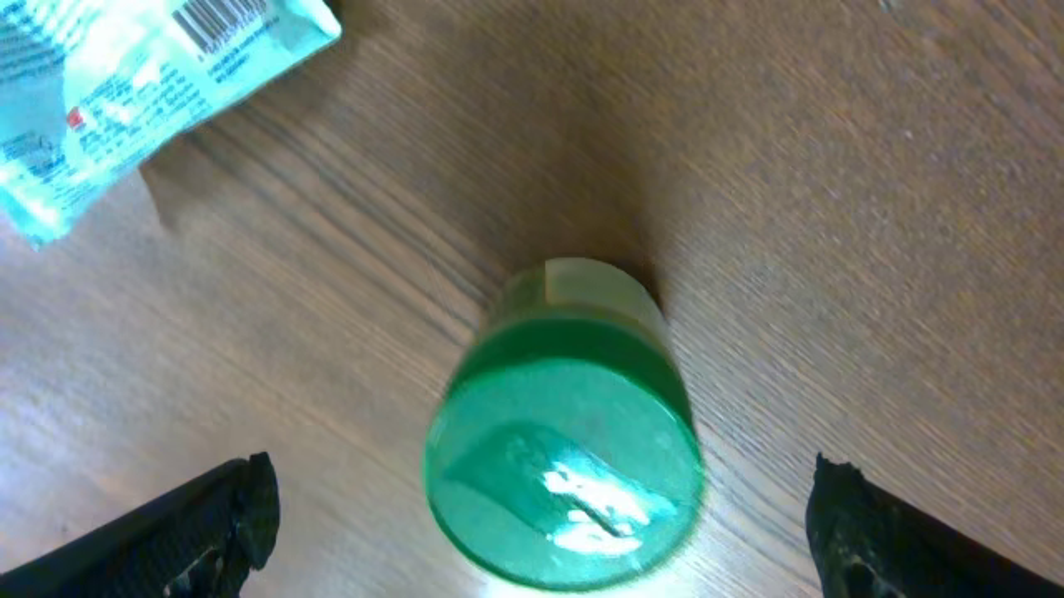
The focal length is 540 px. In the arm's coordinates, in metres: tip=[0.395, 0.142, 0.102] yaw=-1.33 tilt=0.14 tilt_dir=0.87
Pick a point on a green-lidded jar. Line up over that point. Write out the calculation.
Green-lidded jar: at (562, 459)
Spot straight below the gripper: (536, 421)
Offset right in the picture ≈ 0.006 m
Offset up in the picture ≈ -0.009 m
Picture right, in the arm's axes = (cos(yaw), sin(yaw)) = (cos(-1.33), sin(-1.33)) = (0.238, -0.971)
Picture up, in the arm's axes = (-sin(yaw), cos(yaw)) = (0.971, 0.238)
Move = offset right × picture right + offset up × picture up = 0.006 × (0.238, -0.971) + (-0.009) × (0.971, 0.238) = (-0.007, -0.008) m
Goal = tip + move = (0.395, 0.142) + (-0.007, -0.008) = (0.388, 0.134) m
Distance to move = √((-0.007)² + (-0.008)²) = 0.011 m
Already lined up (within 0.02 m)? 0.011 < 0.02, so yes
